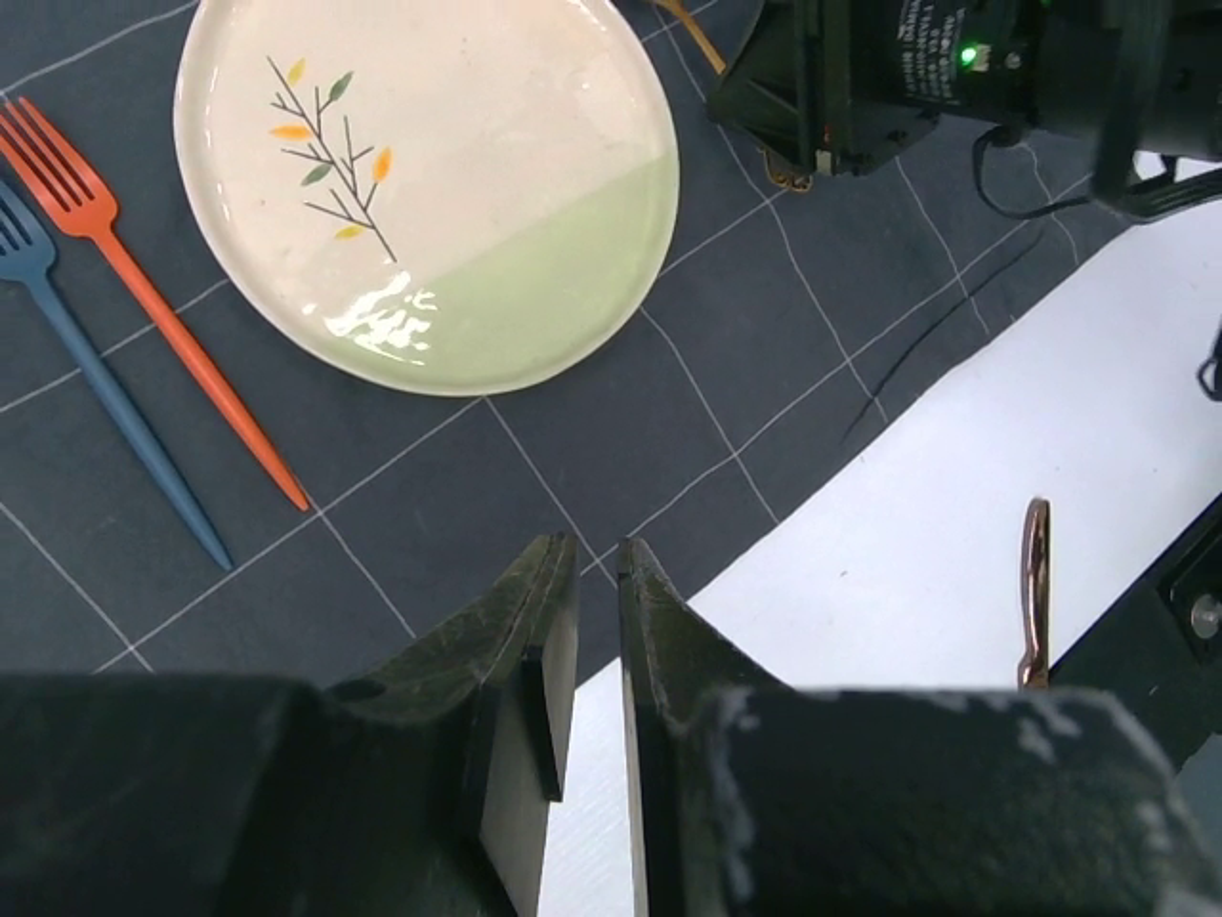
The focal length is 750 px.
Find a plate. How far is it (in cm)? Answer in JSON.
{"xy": [434, 186], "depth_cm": 32.2}
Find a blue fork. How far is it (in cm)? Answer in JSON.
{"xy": [27, 249], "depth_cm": 27.7}
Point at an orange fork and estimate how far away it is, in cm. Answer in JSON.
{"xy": [48, 163], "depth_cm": 27.8}
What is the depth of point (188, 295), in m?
0.296
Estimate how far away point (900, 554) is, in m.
0.421
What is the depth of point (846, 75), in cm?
24.5
